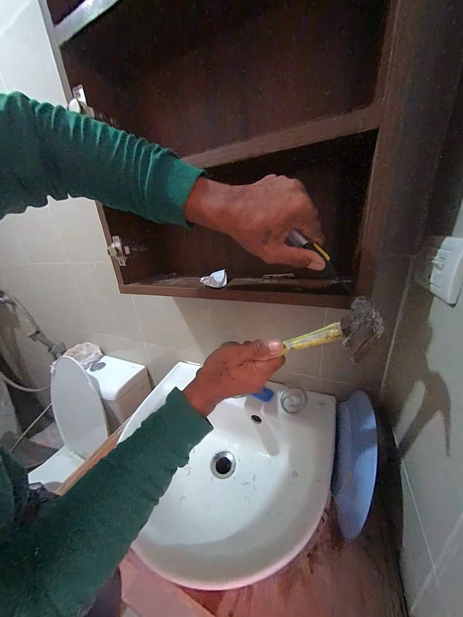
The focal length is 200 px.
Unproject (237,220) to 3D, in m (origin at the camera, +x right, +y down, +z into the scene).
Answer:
(0.006, -0.101, 0.235)

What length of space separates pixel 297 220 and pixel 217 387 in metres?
0.226

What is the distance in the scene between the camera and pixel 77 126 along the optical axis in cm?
21.7

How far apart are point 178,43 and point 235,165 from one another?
0.211 metres

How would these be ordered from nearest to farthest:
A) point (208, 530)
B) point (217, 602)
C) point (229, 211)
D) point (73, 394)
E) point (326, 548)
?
point (229, 211), point (217, 602), point (326, 548), point (208, 530), point (73, 394)

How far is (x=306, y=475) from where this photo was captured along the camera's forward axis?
0.413m

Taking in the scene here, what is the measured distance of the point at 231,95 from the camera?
38.3cm

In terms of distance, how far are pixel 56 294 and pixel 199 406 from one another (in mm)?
1184

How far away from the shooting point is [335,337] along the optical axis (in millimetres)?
232

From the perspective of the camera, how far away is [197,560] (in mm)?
287

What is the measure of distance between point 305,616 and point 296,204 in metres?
0.539

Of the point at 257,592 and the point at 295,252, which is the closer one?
the point at 295,252

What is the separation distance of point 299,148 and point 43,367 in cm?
147.3

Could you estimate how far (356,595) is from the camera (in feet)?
0.964

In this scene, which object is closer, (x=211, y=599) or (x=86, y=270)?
(x=211, y=599)

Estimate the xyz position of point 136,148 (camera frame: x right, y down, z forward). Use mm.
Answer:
(-107, -180, 230)

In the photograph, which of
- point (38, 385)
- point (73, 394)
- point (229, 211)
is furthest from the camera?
point (38, 385)

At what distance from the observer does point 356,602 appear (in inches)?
11.35

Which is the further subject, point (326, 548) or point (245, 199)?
point (326, 548)

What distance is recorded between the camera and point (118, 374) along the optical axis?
73.9 centimetres

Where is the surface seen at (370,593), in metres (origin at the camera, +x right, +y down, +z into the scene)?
(0.200, 0.409, 0.293)

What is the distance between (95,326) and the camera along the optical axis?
113.8 centimetres

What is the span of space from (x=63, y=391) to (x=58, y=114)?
88.1cm
